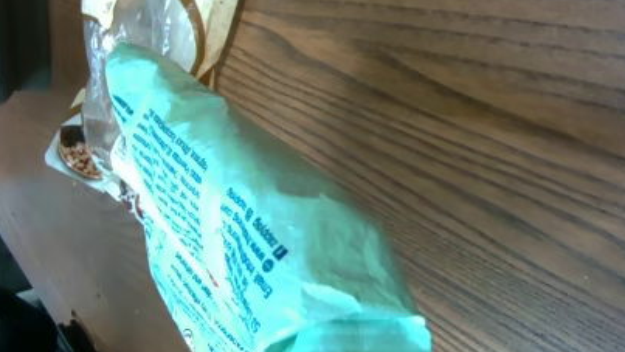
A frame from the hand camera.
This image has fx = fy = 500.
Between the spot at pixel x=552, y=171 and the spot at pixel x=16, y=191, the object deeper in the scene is the spot at pixel x=16, y=191.
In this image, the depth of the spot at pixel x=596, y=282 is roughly 5.8 in.
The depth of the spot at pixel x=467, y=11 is 6.5 in.
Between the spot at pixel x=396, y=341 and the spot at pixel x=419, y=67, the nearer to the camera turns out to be the spot at pixel x=396, y=341.
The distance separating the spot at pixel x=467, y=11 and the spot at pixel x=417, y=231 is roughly 3.1 in.
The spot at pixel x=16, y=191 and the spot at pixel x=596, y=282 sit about 27.8 in from each other.
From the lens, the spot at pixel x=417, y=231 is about 7.5 in away.
